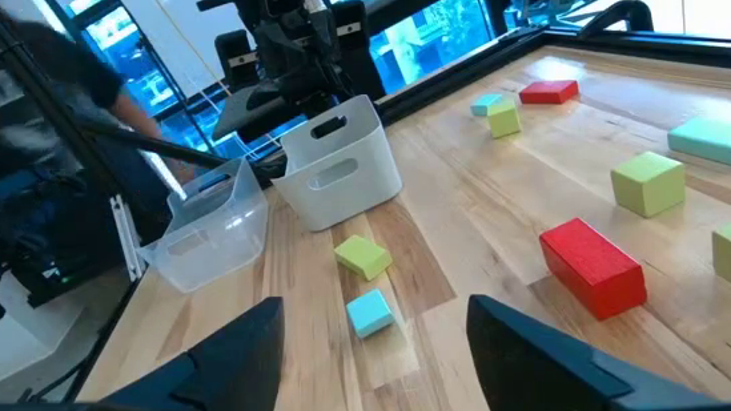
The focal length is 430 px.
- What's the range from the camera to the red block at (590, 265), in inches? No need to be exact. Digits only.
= 10
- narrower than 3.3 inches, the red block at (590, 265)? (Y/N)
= Y
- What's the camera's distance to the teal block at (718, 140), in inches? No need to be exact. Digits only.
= 12
